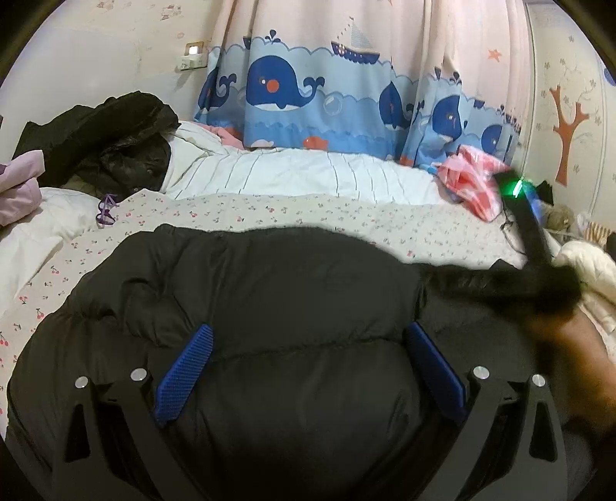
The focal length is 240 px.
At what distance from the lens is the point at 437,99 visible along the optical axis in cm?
79.1

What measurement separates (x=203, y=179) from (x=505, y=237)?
969 mm

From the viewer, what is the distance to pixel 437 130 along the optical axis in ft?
2.86

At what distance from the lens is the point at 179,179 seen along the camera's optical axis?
0.62 meters

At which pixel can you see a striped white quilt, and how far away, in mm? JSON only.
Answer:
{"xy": [308, 174], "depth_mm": 721}

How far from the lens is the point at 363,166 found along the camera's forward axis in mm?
814

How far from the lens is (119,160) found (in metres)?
0.45

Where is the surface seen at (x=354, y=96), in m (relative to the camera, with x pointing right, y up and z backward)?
(0.207, 0.735, -0.897)

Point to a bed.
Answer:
[347, 216]

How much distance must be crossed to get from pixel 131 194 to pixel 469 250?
85.9 centimetres

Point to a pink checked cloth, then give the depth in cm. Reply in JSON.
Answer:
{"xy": [474, 181], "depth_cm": 68.3}

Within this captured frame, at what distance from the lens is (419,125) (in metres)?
0.88

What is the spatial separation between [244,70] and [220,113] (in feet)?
0.81

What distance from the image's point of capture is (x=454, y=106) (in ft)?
2.59

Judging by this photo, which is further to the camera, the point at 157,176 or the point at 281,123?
the point at 281,123

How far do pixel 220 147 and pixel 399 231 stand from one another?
735 mm

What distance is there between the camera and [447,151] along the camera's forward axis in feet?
3.03

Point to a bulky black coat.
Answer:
(270, 293)

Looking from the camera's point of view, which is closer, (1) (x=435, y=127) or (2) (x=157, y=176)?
(2) (x=157, y=176)

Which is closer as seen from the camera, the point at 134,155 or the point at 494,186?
the point at 134,155

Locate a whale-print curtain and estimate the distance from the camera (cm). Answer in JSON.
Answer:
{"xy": [327, 89], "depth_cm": 86.0}

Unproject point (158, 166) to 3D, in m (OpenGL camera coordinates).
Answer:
(-0.435, 0.261, -0.549)
